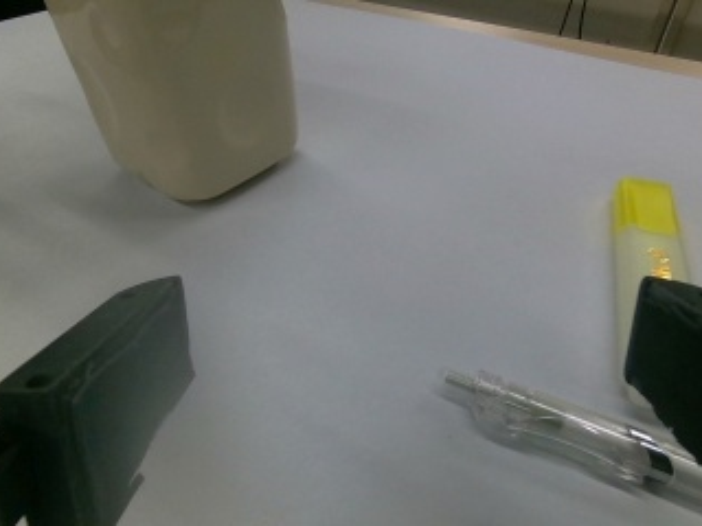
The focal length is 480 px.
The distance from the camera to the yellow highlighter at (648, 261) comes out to 17.4 centimeters.
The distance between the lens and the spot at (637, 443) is 12.9 centimeters.
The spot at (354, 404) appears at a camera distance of 15.0 centimeters.
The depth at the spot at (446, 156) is 26.0 centimeters.
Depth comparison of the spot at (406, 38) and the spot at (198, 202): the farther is the spot at (406, 38).
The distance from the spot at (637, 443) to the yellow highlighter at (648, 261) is 7.5 centimeters.
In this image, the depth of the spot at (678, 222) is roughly 21.1 centimeters.
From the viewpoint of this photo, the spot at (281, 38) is 21.6 centimeters away.
